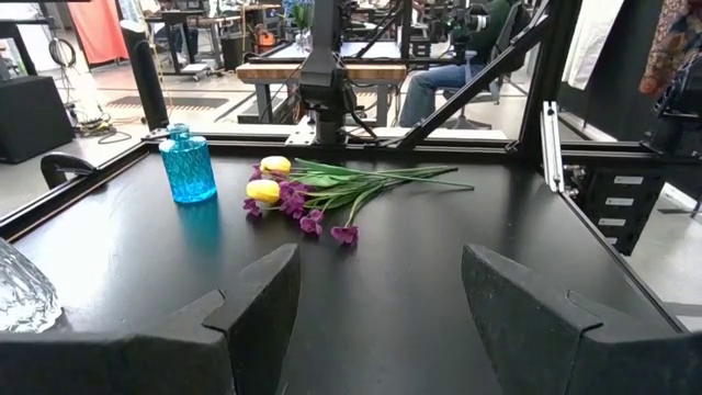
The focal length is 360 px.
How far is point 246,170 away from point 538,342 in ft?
1.956

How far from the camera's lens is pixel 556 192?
1.780 ft

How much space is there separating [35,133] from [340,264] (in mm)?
3717

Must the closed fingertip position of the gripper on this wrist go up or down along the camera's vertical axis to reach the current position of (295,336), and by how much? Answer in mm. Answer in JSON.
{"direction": "down", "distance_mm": 101}

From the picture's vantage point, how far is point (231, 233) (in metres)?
0.454

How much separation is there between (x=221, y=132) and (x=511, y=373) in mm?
777

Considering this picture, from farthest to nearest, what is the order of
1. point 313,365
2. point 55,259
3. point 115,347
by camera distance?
1. point 55,259
2. point 313,365
3. point 115,347

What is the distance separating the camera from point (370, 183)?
1.800 feet

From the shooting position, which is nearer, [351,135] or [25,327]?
[25,327]

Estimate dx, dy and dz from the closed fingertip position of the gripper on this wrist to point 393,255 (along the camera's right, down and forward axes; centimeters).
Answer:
(3.6, 4.4, 30.3)

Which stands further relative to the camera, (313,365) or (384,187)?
(384,187)

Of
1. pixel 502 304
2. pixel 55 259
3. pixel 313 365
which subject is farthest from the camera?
pixel 55 259

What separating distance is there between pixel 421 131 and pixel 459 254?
0.299m

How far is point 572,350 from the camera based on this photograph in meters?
0.062

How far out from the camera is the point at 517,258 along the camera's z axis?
40.6 cm

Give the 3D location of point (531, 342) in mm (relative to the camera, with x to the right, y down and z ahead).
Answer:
(37, 29, 73)

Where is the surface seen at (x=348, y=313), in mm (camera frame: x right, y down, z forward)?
(-5, 107, 339)

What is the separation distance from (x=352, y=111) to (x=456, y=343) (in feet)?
1.479

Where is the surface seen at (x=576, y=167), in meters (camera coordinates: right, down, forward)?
(0.410, -0.062, 0.648)

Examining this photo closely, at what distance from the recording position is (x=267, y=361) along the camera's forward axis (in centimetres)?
7.6

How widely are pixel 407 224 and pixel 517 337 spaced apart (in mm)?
392

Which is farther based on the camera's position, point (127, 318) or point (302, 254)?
point (302, 254)

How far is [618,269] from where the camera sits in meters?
0.388

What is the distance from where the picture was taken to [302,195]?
19.66 inches

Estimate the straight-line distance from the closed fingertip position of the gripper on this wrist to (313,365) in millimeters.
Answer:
219

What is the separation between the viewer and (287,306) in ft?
0.292

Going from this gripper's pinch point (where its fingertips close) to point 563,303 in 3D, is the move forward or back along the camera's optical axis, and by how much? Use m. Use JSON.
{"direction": "back", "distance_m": 0.041}
